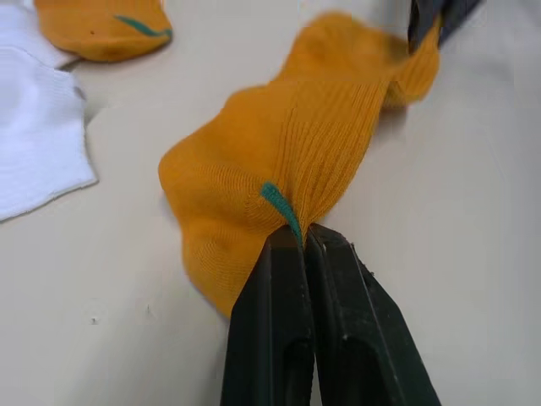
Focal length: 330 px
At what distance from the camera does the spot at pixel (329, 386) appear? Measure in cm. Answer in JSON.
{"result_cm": 6.2}
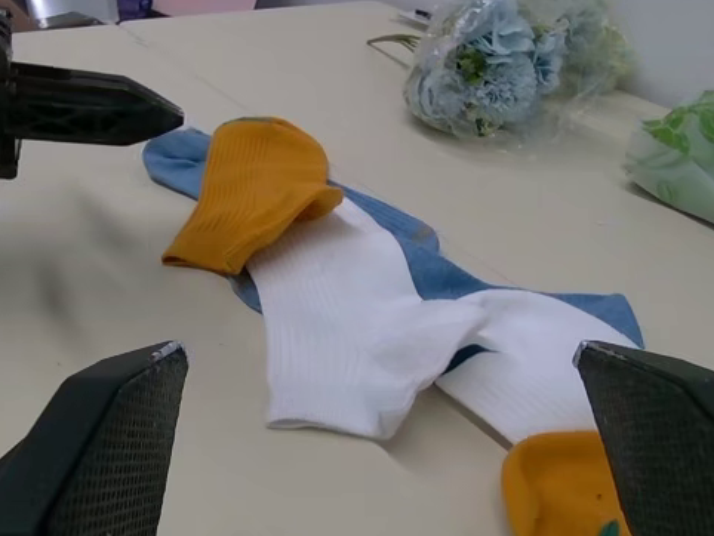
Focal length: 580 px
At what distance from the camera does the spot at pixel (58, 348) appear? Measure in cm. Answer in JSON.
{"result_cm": 25.7}
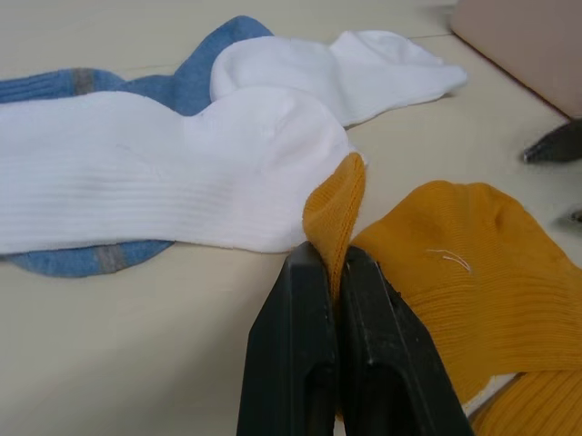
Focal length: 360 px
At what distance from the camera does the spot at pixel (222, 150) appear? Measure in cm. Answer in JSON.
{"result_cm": 17.4}
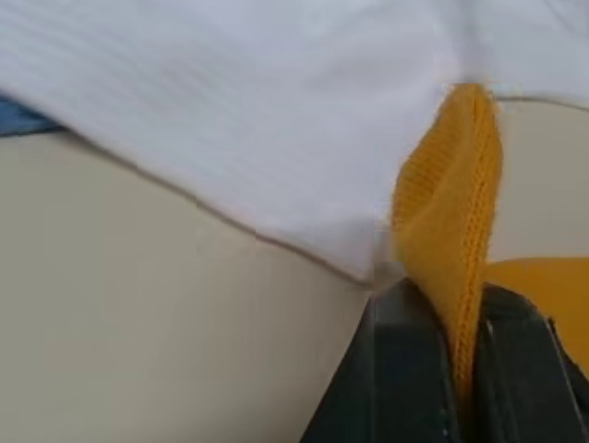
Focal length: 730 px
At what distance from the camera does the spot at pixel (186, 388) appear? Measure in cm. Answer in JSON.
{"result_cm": 12.3}
